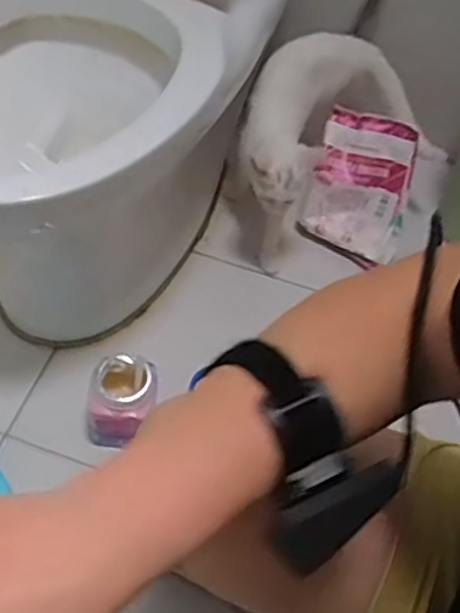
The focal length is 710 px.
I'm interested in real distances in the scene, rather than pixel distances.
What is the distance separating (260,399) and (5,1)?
67.5 centimetres

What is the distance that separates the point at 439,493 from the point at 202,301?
1.958 ft

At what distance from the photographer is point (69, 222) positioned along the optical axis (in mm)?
767

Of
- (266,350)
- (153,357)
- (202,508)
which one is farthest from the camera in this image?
(153,357)

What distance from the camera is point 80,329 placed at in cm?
112.0

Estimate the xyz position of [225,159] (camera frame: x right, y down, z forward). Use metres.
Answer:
(-0.007, -0.211, 1.028)

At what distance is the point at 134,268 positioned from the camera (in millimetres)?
953

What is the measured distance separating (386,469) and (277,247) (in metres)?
0.767

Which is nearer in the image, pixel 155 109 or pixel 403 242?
pixel 155 109

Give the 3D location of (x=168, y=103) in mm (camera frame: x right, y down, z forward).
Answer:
(-79, -258, 912)

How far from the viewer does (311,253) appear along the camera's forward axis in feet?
3.509

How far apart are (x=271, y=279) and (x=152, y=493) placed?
29.50 inches

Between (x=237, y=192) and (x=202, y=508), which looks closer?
(x=202, y=508)

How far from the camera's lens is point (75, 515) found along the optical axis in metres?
0.315

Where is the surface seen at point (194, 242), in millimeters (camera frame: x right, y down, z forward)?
(-53, -96, 1067)

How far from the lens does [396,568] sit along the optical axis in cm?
48.2

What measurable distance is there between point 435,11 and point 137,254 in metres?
0.589

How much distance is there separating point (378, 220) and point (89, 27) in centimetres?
48.7

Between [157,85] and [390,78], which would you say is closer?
[157,85]

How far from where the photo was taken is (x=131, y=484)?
0.323m

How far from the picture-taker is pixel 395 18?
3.600 feet

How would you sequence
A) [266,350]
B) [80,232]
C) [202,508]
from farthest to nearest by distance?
[80,232], [266,350], [202,508]

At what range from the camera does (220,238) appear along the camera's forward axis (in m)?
1.084
